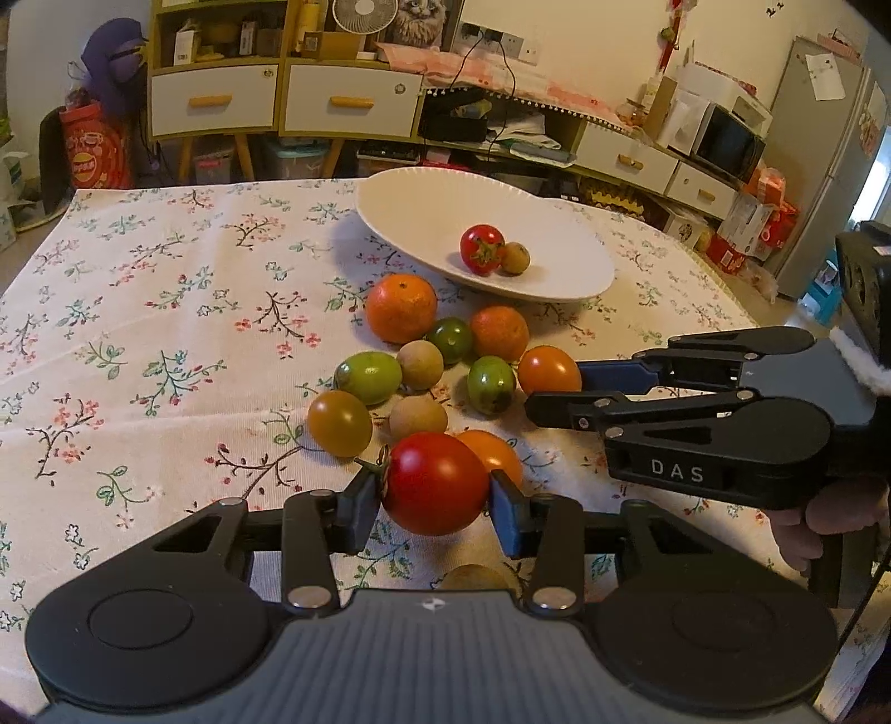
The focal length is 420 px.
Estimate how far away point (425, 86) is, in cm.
93.6
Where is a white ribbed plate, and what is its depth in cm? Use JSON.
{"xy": [419, 209], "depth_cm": 33.7}
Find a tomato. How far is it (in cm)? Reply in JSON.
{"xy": [437, 483], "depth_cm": 13.2}
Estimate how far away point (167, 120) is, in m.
0.790
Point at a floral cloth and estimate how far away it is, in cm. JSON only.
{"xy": [174, 330], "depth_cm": 21.9}
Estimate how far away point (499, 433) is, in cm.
22.1
